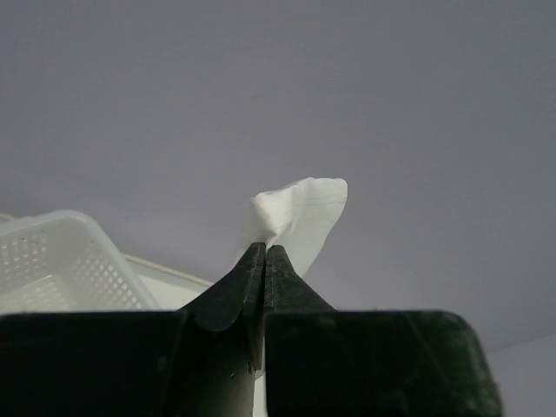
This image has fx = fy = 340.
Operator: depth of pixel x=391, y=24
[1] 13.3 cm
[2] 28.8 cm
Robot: [2]
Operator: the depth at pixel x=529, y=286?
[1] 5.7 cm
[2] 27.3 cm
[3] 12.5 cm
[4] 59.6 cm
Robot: [4]
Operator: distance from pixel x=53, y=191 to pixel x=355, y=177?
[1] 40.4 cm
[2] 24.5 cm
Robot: [1]
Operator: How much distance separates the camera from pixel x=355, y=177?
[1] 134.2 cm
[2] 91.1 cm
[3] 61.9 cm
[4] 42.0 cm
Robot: [4]
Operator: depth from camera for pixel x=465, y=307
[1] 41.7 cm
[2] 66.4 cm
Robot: [2]
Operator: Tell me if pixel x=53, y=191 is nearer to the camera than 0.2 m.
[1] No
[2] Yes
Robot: [1]
